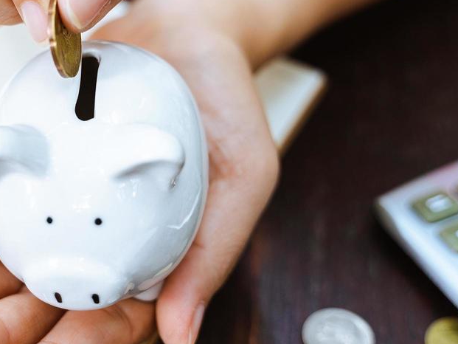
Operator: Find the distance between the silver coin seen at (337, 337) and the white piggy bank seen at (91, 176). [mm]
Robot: 102 millimeters
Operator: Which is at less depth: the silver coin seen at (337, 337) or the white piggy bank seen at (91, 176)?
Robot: the white piggy bank
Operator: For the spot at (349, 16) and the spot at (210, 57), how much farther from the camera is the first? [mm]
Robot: 90 millimeters
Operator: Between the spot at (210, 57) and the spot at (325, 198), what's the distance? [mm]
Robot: 60 millimeters
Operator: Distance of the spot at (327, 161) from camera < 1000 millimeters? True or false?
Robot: true
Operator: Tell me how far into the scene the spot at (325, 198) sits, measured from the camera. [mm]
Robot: 388 millimeters
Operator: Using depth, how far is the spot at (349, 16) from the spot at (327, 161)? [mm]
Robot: 90 millimeters
